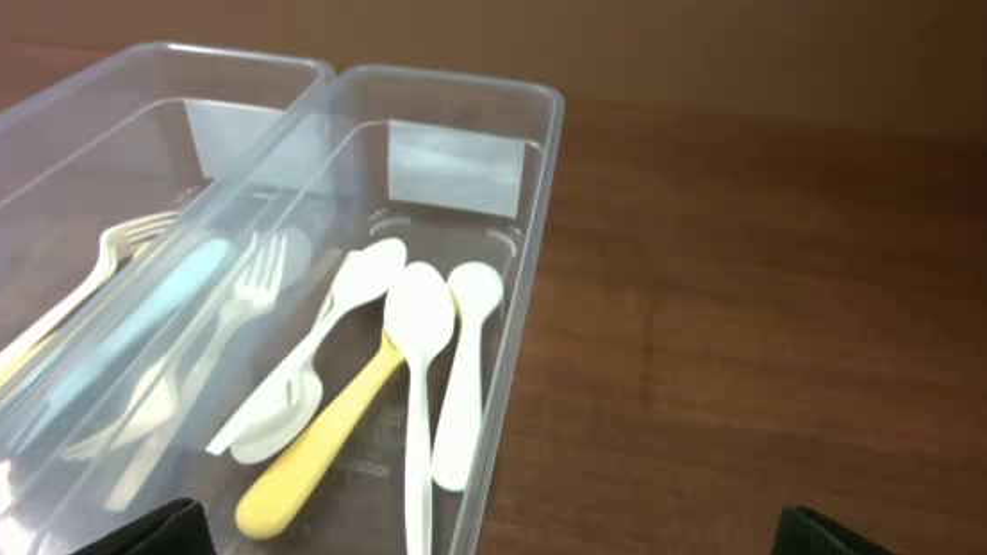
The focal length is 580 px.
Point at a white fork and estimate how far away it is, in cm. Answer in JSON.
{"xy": [256, 288], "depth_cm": 33.3}
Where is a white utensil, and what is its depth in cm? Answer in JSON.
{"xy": [473, 279], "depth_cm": 34.9}
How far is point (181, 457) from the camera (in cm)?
25.9
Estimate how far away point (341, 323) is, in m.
0.32
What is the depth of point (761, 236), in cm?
42.1
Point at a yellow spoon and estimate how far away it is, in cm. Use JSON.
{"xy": [279, 491], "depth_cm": 23.2}
